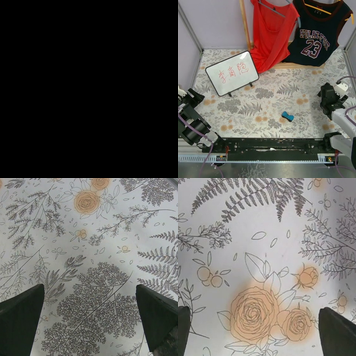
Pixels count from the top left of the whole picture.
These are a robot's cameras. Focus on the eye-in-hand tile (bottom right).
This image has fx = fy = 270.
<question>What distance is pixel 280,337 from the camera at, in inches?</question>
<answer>8.2 inches, roughly.</answer>
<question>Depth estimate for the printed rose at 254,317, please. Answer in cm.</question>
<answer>Its depth is about 19.7 centimetres.</answer>
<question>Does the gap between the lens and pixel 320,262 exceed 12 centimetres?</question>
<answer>Yes.</answer>
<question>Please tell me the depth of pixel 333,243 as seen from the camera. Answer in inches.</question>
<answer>Looks like 9.3 inches.</answer>
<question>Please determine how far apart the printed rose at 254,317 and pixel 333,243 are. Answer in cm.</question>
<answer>Just about 9.5 centimetres.</answer>
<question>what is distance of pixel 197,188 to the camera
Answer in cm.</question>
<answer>17.5 centimetres.</answer>
